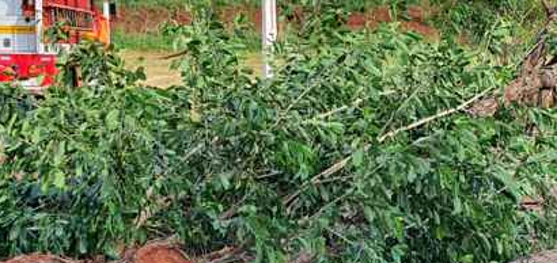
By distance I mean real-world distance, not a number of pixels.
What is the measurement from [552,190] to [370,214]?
1840 mm

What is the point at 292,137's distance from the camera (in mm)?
5348

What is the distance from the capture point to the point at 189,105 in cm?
592

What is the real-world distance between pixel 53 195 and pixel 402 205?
167 centimetres

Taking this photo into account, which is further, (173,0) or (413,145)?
(173,0)

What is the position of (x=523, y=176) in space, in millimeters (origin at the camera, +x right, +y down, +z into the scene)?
(1279, 235, 5817)

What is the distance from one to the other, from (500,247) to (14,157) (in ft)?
8.10

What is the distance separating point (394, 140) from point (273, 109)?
60 cm

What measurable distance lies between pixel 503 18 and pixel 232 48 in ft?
6.18

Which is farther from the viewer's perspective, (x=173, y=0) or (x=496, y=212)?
(x=173, y=0)

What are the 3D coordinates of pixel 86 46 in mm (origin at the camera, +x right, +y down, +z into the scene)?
(-1033, -458, 6391)

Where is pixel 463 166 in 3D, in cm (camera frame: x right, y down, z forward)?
(88, 16, 535)

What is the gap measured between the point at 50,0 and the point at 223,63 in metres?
11.2

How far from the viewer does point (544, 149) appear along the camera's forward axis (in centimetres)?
630

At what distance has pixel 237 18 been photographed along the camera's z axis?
6294 millimetres

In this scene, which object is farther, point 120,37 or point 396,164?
point 120,37

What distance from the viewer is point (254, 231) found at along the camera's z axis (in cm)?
498

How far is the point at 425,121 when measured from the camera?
542 centimetres

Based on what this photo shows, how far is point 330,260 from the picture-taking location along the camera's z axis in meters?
5.15

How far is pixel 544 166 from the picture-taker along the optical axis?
5939mm

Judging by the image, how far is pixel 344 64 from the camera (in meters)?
5.73
